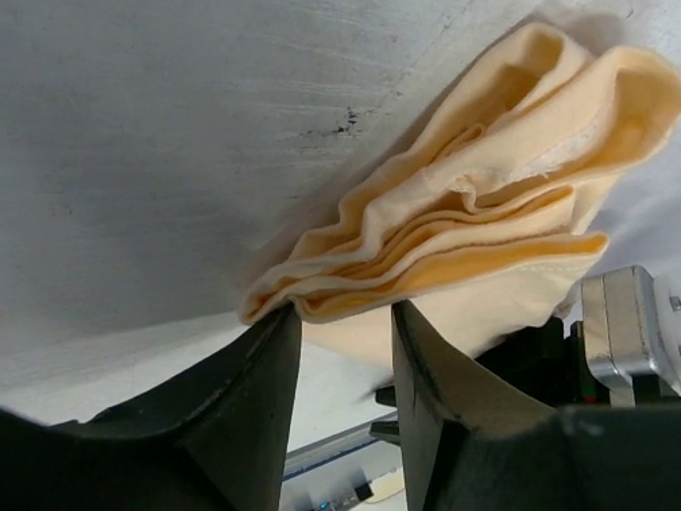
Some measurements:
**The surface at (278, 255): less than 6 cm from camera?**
No.

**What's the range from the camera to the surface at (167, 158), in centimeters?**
~8.6 cm.

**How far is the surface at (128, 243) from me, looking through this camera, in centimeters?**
~10.0 cm.

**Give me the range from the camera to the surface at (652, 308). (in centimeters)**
~18.6 cm.

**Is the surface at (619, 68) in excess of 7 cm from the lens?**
Yes.

